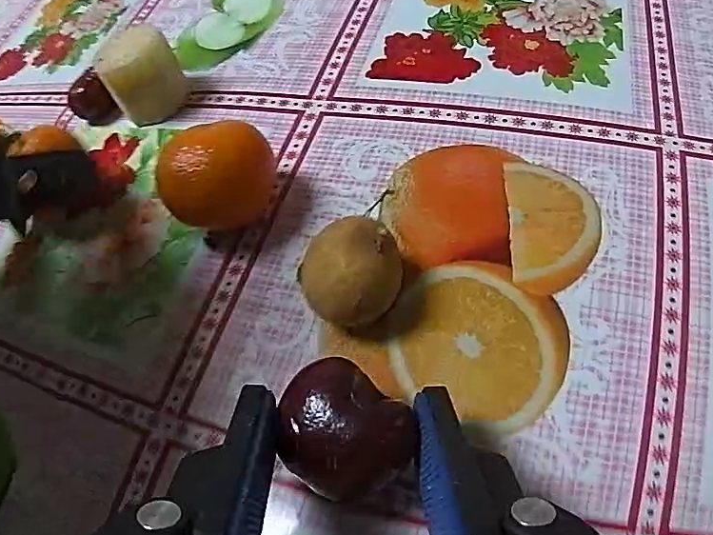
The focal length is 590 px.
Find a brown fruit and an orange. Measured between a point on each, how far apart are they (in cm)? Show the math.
Brown fruit: pixel (350, 271), depth ~ 14.0 cm
Orange: pixel (215, 174), depth ~ 16.1 cm
Difference in the image plane ~ 4.6 cm
Depth difference = 16.1 - 14.0 = 2.1 cm
Straight-line distance = sqrt(difference in the image plane**2 + depth difference**2) = sqrt(4.6**2 + 2.1**2) = 5.1 cm
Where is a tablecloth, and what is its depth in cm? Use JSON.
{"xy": [514, 131], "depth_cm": 18.2}
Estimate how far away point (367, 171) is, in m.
0.185
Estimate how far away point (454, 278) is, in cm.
15.7
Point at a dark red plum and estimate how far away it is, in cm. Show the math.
Pixel: (341, 428)
Edges: (284, 389), (394, 476)
Span in pixels = sqrt((394 - 284)**2 + (476 - 389)**2) = 140 px
True span ~ 2.8 cm
Distance = focal length * true span / span in pixels = 590 * 2.8 / 140 = 11.8 cm
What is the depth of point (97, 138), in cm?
23.0
